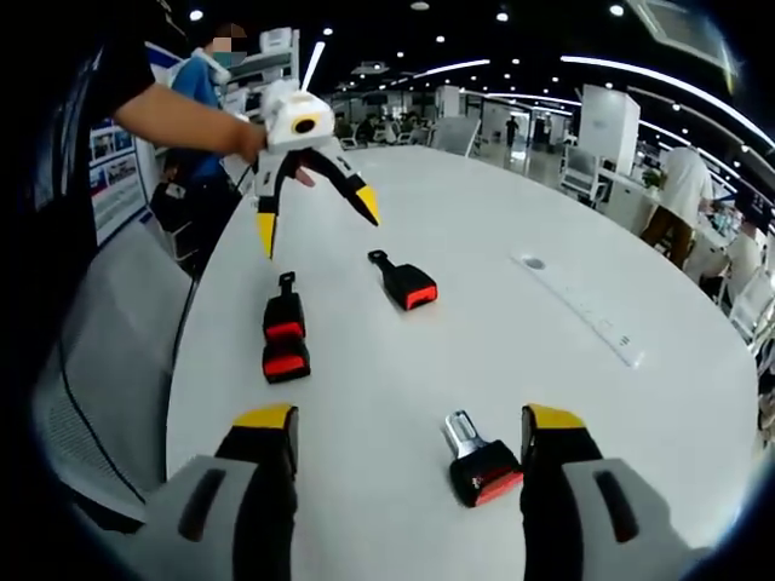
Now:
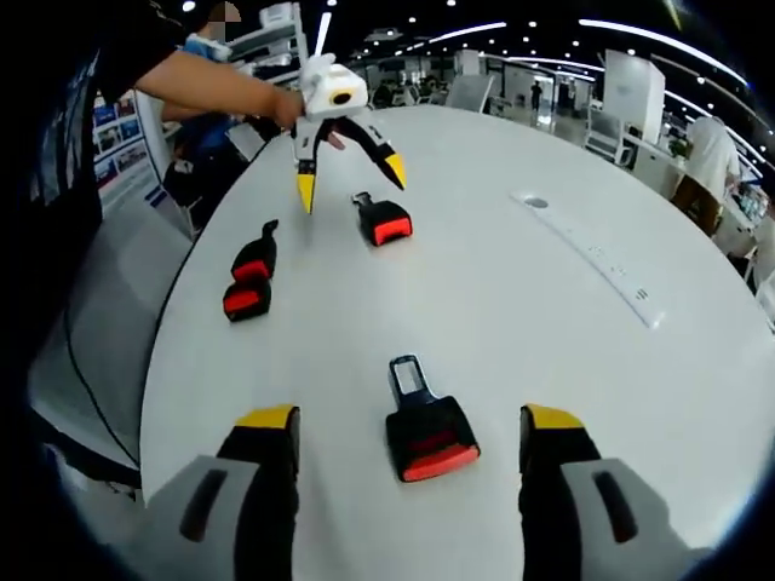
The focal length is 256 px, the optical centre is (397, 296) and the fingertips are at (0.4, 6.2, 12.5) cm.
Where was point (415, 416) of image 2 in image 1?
[474, 458]
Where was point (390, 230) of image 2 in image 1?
[420, 297]
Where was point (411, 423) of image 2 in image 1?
[473, 463]
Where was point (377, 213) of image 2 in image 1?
[403, 277]
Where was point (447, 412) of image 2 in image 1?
[499, 451]
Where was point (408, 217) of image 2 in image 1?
[434, 284]
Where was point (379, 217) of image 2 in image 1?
[406, 282]
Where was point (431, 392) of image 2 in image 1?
[482, 438]
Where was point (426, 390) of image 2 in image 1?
[478, 437]
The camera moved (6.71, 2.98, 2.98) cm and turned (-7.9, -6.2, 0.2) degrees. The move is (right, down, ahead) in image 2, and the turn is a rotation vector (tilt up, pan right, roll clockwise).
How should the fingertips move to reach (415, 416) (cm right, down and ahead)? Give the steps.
In image 1: (474, 458)
Lens distortion: too large to triangulate
Estimated depth: about 13.9 cm
Right of the camera: about 1.1 cm
Down from the camera: about 7.1 cm
Offset = (right, down, depth) - fingertips = (1.1, 7.1, 13.9) - (0.4, 6.2, 12.5) = (0.7, 0.9, 1.4) cm
Between the fingers? maybe
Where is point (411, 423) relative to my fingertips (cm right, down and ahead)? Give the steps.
In image 1: (473, 463)
Lens distortion: too large to triangulate
Estimated depth: about 13.6 cm
Right of the camera: about 0.8 cm
Down from the camera: about 7.3 cm
Offset = (right, down, depth) - fingertips = (0.8, 7.3, 13.6) - (0.4, 6.2, 12.5) = (0.4, 1.1, 1.1) cm
Between the fingers? maybe
